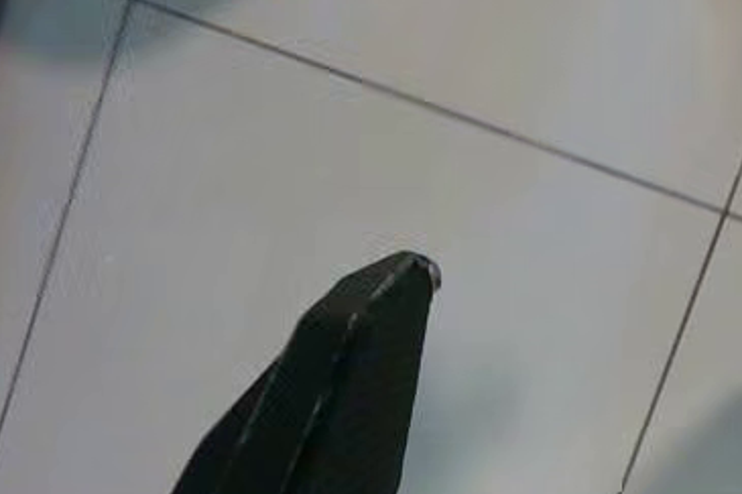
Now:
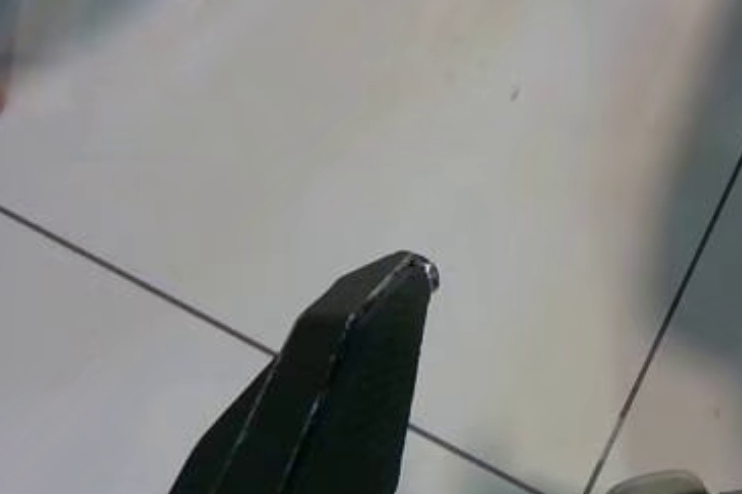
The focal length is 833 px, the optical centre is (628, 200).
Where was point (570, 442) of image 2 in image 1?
[717, 167]
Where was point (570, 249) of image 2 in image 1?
[701, 33]
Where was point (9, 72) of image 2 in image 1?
out of view
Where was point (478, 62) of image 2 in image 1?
out of view
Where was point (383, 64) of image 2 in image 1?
out of view
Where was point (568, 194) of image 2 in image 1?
out of view
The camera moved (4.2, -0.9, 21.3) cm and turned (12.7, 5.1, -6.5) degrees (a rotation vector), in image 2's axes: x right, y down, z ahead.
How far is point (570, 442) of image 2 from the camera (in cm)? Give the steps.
In image 1: (717, 167)
Lens distortion: small
With the camera's turn undone = (717, 167) rotated by (-12.7, -5.1, 6.5) degrees = (636, 359)
Disparity in y = 359 − 442 = -83 px
Pixels from centre = 359 − 200 = 159 px
Depth = (focal length × move down − pixels from centre × move ahead) / disparity = (833 × (-0.9) − 159 × 21.3) / (-83) = (-749.7 − 3386.7) / (-83) = -4136.4 / (-83) = 49.8 cm
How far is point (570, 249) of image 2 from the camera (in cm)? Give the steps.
In image 1: (701, 33)
Lens distortion: small
With the camera's turn undone = (701, 33) rotated by (-12.7, -5.1, 6.5) degrees = (634, 225)
Disparity in x = 634 − 570 = 64 px
Pixels from centre = 634 − 628 = 6 px
Depth = (focal length × move right − pixels from centre × move ahead) / disparity = (833 × 4.2 − 6 × 21.3) / 64 = (3498.6 − 127.8) / 64 = 3370.8 / 64 = 52.7 cm
